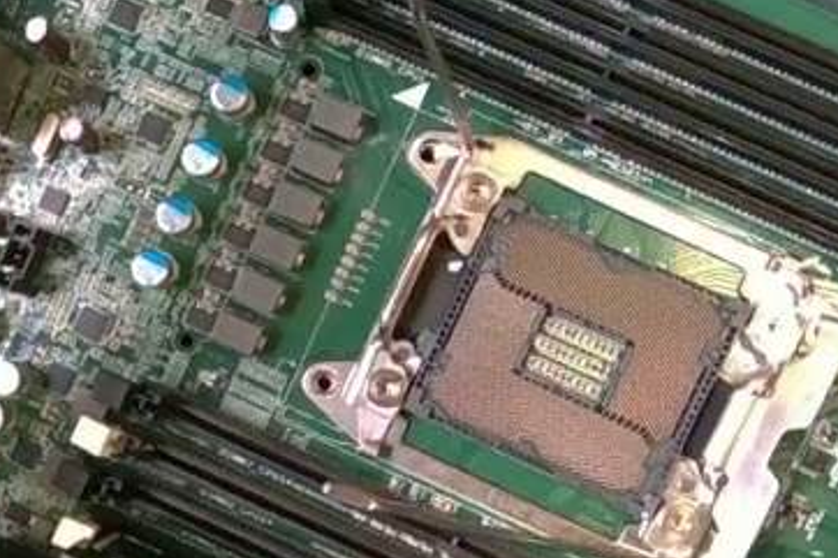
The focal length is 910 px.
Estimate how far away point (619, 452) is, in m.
0.199
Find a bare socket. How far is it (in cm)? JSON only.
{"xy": [572, 353], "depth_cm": 20.1}
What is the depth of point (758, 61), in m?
0.196
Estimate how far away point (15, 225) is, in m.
0.198
